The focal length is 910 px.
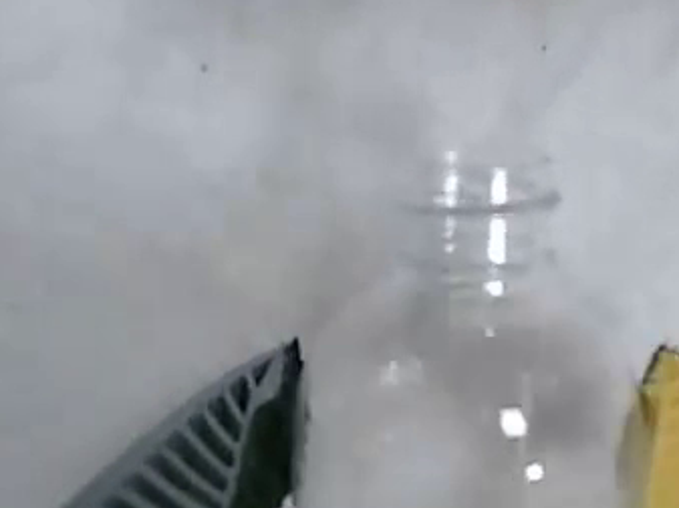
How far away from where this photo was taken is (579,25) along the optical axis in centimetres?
12.4

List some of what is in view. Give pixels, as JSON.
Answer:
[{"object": "clear uncapped plastic bottle", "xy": [480, 456]}]

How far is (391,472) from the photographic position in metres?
0.132

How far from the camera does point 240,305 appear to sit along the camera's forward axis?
135 millimetres

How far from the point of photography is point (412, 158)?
12.9cm

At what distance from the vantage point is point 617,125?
12.7cm

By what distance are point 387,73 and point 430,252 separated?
2.6cm

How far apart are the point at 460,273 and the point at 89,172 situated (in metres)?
0.055

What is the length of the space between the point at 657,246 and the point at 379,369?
0.144 feet

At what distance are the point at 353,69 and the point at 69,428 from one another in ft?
0.226

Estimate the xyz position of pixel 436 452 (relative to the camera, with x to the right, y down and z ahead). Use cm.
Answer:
(1.4, 2.9, 13.1)

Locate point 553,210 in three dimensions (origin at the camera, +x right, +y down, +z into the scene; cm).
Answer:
(3.1, -0.6, 12.9)

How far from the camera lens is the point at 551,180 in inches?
5.07

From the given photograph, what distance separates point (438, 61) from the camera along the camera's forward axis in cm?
12.7

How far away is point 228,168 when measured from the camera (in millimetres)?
131
